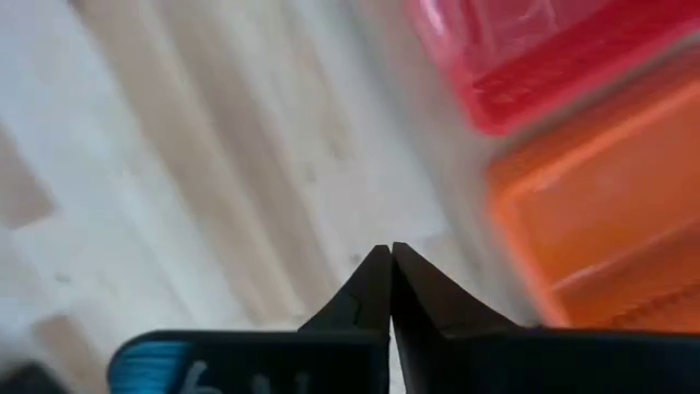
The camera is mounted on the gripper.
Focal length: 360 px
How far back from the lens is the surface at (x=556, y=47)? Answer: Approximately 0.217 m.
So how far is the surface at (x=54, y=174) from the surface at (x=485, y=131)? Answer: Approximately 0.304 m.
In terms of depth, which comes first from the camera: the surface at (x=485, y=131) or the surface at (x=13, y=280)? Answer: The surface at (x=485, y=131).
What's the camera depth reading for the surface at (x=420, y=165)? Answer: Approximately 0.246 m.
